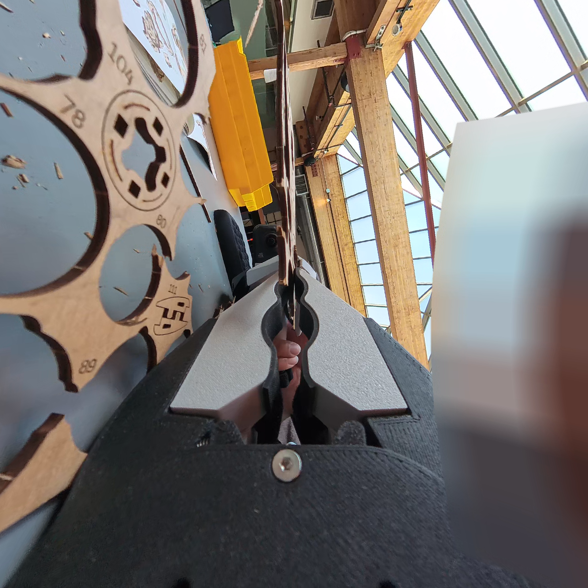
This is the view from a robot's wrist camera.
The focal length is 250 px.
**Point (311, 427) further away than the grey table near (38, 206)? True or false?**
True.

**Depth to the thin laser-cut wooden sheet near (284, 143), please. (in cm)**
9.6 centimetres.

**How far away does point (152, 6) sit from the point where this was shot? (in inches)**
7.2 inches.

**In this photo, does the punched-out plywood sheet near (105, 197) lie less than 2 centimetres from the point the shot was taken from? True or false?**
False.

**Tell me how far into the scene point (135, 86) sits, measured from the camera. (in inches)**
1.9 inches.

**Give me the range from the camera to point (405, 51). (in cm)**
416.1 centimetres.

